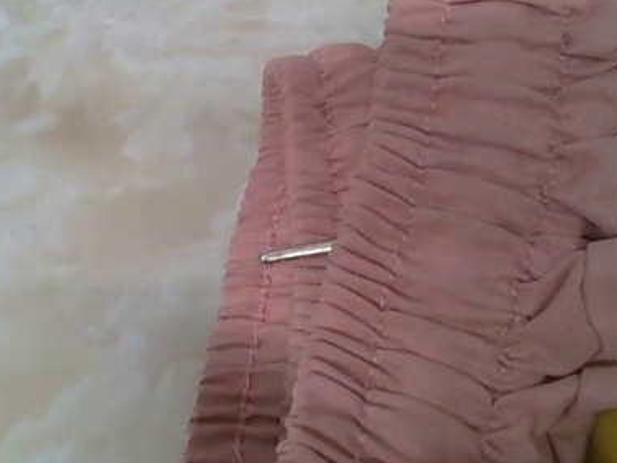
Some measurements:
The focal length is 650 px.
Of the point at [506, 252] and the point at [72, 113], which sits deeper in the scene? The more distant is the point at [72, 113].
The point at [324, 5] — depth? It's about 283mm away.
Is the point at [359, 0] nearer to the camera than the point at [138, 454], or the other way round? The point at [138, 454] is nearer the lens.
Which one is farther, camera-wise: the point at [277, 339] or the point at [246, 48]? The point at [246, 48] is further away.
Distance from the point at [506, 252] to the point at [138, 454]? Approximately 121mm.
